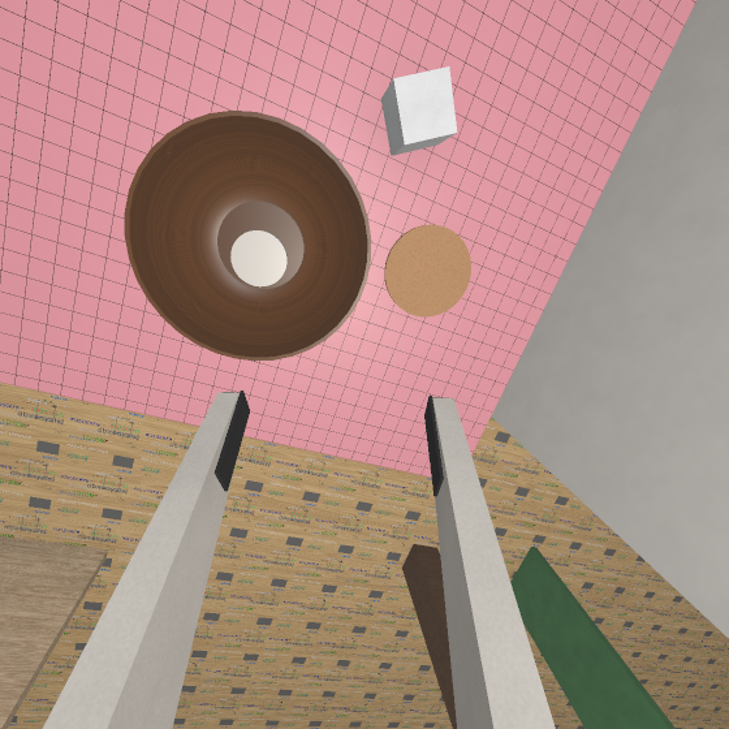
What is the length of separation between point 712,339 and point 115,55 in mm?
677

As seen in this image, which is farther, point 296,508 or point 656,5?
point 296,508

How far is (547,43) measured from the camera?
0.32 meters

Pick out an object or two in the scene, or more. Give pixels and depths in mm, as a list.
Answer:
- cube (419,111): 278 mm
- bowl (229,198): 309 mm
- coaster (427,270): 359 mm
- cylinder (259,258): 309 mm

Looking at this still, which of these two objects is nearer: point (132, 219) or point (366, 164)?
point (132, 219)

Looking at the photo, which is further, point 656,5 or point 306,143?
point 656,5

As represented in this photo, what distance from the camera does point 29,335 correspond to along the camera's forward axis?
1.054 feet

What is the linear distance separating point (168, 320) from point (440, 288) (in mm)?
244

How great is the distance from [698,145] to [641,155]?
0.10m

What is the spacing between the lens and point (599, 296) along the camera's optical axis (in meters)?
0.65

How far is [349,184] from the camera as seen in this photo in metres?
0.28

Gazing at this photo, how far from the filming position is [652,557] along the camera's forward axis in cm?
45.9

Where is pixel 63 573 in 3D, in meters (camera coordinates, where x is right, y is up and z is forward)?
(-1.066, -0.739, 1.308)

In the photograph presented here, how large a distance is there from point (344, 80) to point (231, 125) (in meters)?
0.11

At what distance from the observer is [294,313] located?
0.34 meters

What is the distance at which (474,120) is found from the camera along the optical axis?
326 mm

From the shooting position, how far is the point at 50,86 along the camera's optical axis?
10.64 inches

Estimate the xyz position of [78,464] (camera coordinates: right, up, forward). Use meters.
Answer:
(-1.017, -0.355, 1.317)
